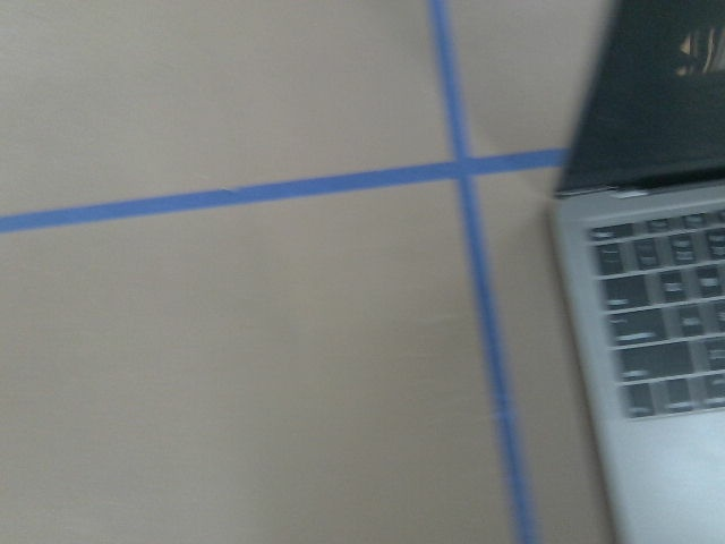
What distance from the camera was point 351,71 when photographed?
305mm

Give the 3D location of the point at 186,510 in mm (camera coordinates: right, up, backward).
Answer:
(-98, -131, -292)

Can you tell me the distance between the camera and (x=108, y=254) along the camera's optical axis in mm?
305

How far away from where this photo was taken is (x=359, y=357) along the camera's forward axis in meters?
0.293

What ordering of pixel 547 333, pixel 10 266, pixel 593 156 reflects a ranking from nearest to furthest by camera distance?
pixel 593 156 → pixel 547 333 → pixel 10 266

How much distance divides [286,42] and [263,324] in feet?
0.542

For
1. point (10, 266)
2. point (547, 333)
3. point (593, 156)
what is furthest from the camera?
point (10, 266)

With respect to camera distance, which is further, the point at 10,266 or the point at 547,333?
the point at 10,266

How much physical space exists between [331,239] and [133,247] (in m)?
0.115

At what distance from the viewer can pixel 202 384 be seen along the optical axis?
0.296m

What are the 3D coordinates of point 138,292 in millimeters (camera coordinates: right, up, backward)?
(-129, -11, -302)

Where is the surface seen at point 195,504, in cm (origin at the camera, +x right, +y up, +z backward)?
(-9.3, -12.8, -29.2)

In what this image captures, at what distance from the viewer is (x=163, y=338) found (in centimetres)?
30.0

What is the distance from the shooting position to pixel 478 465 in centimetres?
28.4

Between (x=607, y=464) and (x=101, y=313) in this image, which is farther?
(x=101, y=313)

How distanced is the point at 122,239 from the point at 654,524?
32.8 centimetres

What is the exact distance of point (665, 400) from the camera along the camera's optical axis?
0.898ft

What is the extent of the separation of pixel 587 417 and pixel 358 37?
0.815ft

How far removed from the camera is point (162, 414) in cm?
29.6

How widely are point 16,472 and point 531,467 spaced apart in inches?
11.40

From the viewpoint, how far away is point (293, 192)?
11.90 inches

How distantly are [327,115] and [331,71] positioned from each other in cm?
2.6

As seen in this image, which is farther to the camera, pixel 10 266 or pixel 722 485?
pixel 10 266
